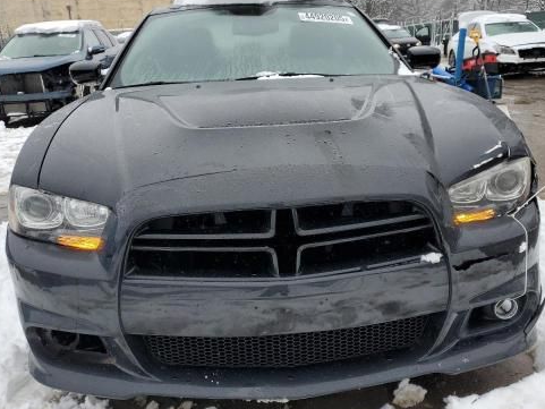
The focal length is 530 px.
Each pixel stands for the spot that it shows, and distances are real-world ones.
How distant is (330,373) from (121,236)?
794 mm

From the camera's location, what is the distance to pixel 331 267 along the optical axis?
1.63 m

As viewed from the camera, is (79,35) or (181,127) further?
(79,35)

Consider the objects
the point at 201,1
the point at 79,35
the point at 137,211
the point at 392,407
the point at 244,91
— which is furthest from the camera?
the point at 79,35

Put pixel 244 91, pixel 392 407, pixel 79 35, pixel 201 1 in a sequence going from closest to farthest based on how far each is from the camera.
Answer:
1. pixel 392 407
2. pixel 244 91
3. pixel 201 1
4. pixel 79 35

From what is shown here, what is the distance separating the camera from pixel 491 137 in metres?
1.90

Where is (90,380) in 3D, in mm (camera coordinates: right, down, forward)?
(-597, 575, 1739)

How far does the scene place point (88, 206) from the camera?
5.66 ft

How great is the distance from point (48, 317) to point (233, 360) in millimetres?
628

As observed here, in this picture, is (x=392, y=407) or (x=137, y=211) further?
(x=392, y=407)

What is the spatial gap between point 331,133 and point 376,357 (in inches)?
30.6

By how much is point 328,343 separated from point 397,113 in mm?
900

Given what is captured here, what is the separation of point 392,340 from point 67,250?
112 centimetres

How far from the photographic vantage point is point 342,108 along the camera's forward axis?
2090mm

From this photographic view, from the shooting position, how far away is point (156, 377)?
5.60 ft

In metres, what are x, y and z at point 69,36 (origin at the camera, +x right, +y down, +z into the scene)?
(-3.54, -2.93, 9.44)

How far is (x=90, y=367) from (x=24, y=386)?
58cm

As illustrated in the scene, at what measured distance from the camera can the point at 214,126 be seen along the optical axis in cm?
194

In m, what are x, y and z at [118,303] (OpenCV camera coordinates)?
(-0.48, 0.31, 1.65)

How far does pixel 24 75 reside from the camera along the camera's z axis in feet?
26.3

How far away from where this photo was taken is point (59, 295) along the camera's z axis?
1712mm

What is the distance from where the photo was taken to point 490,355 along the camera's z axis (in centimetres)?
179

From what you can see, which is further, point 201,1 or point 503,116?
point 201,1
